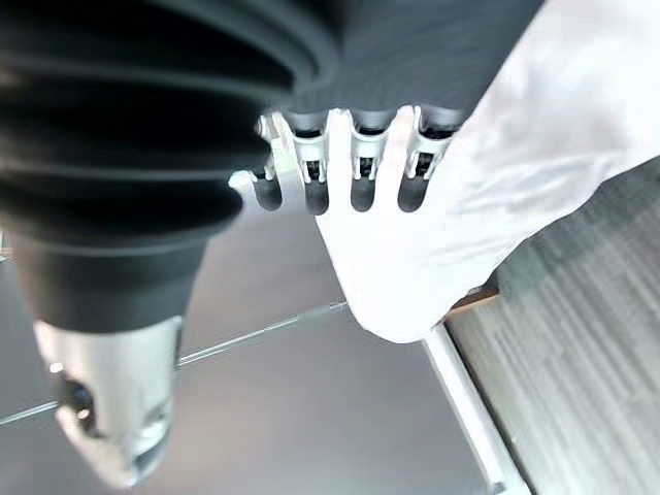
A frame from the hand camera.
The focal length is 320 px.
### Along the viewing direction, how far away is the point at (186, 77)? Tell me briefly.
The distance between the lens and the point at (186, 77) is 3.3 in.

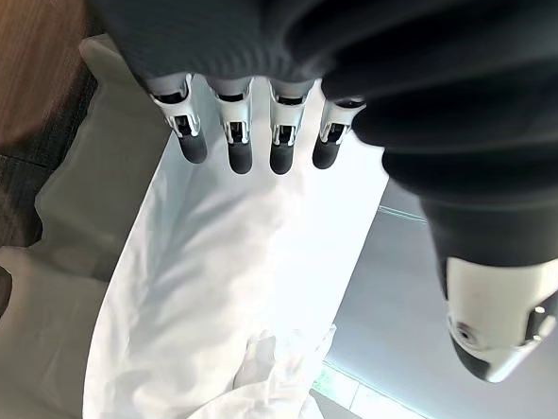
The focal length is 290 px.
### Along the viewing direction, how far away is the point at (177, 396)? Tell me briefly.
The distance between the lens and the point at (177, 396) is 11.7 in.

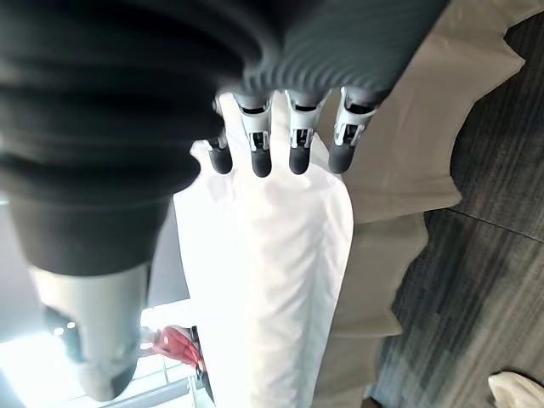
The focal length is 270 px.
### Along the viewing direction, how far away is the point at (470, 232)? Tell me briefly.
The distance between the lens and the point at (470, 232) is 24.7 in.

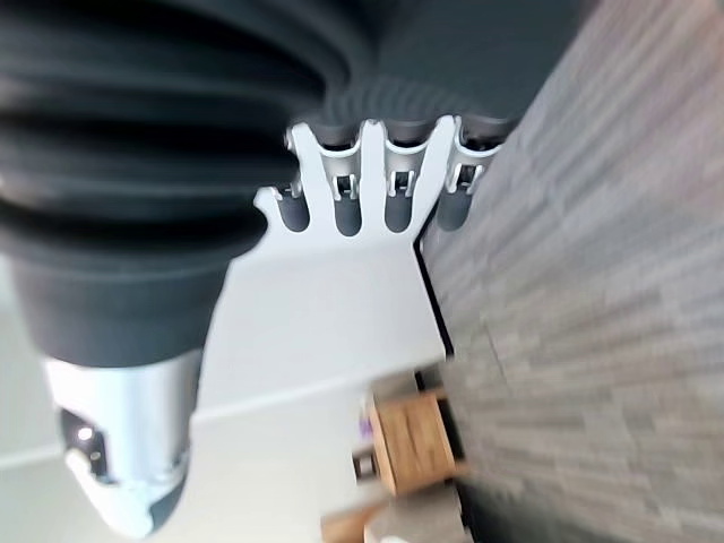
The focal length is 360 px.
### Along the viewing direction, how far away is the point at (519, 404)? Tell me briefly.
The distance between the lens and the point at (519, 404) is 50.3 in.

